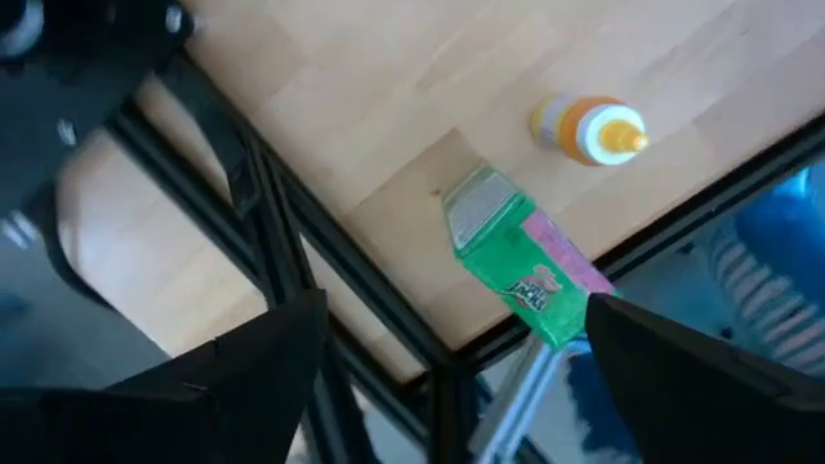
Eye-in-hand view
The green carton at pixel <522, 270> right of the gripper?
yes

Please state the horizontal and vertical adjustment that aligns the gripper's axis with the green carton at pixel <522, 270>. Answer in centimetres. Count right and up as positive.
(3.6, -2.1)

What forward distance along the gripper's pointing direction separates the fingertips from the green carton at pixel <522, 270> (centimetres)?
7.0

